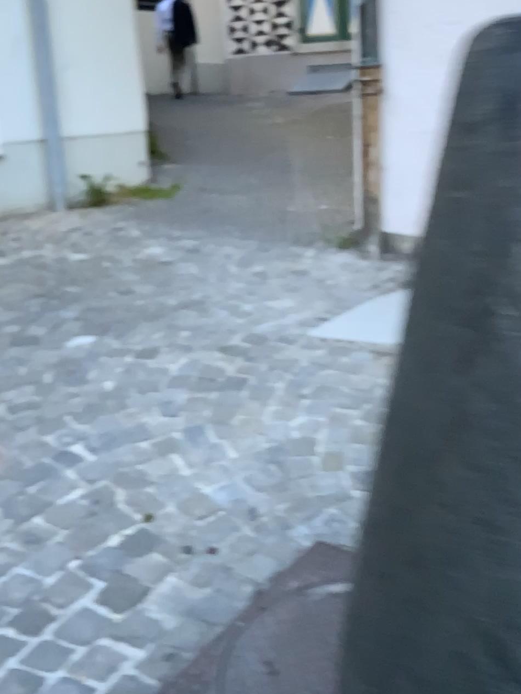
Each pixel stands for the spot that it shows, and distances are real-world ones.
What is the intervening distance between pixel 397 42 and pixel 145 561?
2.94 m

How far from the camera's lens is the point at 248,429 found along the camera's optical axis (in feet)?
8.59

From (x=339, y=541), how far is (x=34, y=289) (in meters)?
2.21

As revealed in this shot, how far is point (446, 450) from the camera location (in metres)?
0.67

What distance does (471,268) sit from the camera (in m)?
0.67

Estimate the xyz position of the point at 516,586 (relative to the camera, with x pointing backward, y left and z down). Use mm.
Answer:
(-623, -179, 167)

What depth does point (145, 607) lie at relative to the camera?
1.94 m

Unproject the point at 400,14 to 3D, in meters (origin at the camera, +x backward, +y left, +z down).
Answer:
(-4.06, -0.66, -1.56)

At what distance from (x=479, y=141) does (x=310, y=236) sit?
3993mm

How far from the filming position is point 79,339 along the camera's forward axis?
329cm

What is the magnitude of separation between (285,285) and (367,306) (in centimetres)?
50

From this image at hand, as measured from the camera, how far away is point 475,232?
0.68 metres

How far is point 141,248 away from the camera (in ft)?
14.9

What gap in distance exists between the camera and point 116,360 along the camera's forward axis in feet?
10.2

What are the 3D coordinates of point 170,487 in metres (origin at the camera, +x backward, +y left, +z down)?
(-2.36, 0.24, 0.37)

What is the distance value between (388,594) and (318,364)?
229 cm

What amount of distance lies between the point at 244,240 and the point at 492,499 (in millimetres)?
4050

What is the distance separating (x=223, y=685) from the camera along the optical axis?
5.65ft
